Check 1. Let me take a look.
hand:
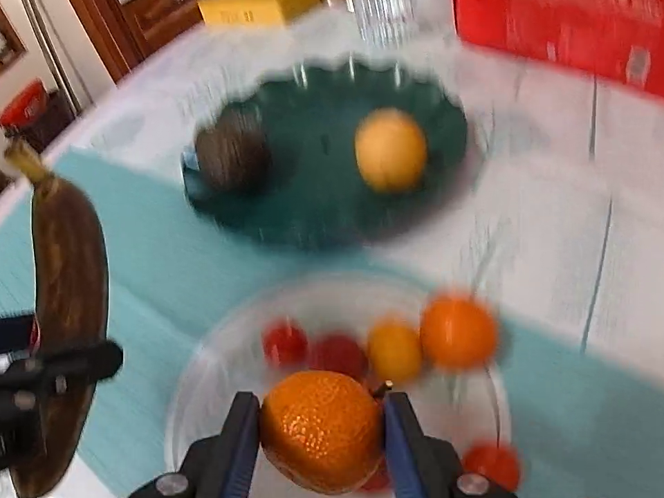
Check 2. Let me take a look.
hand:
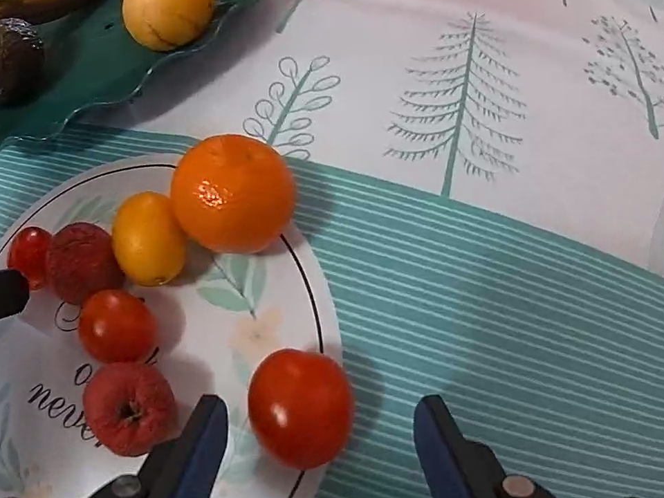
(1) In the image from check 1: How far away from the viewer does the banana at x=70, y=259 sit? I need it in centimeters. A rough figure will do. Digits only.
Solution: 16
